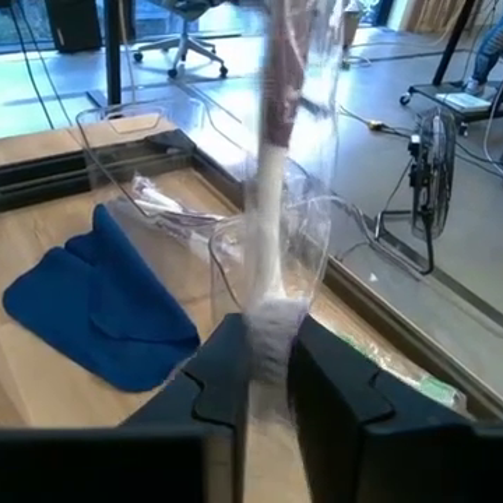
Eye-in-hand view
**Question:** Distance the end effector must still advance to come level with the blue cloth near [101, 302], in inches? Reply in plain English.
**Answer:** Along the gripper's pointing direction, the blue cloth near [101, 302] lies ahead of the fingertips by 11.7 inches.

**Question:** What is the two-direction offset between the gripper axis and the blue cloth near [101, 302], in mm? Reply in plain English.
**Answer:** To line the gripper up with the blue cloth near [101, 302] in its own frame, it should move 134 millimeters left and 145 millimeters down.

